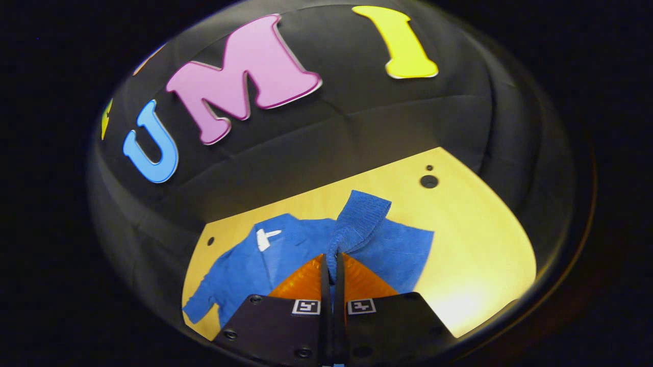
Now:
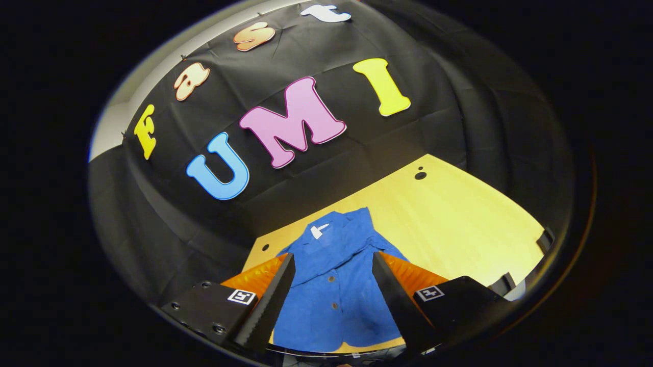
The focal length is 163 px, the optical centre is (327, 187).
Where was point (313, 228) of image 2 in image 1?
[260, 232]
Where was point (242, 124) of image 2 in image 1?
[168, 87]
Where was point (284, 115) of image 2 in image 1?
[219, 67]
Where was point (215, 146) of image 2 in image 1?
[143, 118]
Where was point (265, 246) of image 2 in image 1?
[210, 240]
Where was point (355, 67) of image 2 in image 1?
[356, 9]
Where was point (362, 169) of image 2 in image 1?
[340, 154]
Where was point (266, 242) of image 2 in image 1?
[212, 234]
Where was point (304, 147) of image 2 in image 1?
[244, 113]
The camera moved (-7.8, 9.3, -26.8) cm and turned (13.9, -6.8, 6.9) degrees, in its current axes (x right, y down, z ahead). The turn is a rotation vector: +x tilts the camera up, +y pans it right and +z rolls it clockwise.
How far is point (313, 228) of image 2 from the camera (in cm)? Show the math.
In image 1: (260, 232)
Lens distortion: too large to triangulate
Depth by eye ≈ 70.9 cm
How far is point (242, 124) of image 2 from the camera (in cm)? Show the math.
In image 1: (168, 87)
Lens distortion: too large to triangulate
Depth by eye ≈ 56.9 cm
